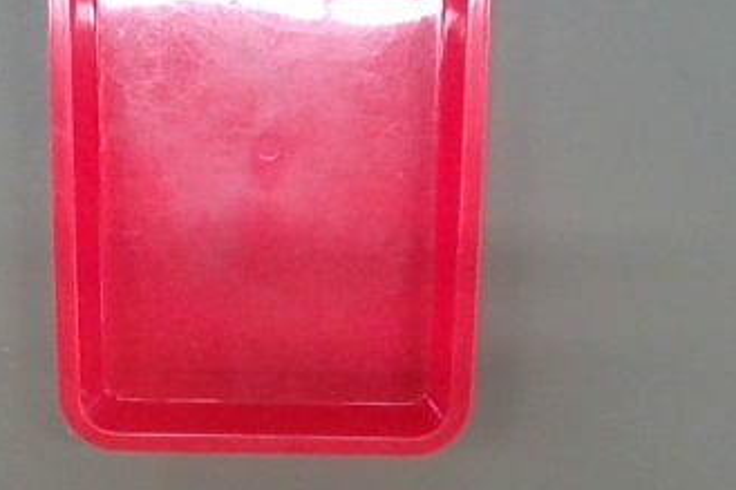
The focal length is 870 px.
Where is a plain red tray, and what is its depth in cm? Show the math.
Location: (267, 189)
Endpoints: (52, 184), (484, 189)
Span in the image = sqrt((484 - 52)^2 + (189 - 184)^2) = 432 px
True span: about 26.7 cm
Depth = focal length * true span / span in the image = 870 * 26.7 / 432 = 53.8 cm
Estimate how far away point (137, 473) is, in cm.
59.2
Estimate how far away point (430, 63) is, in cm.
54.9
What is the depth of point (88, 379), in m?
0.56
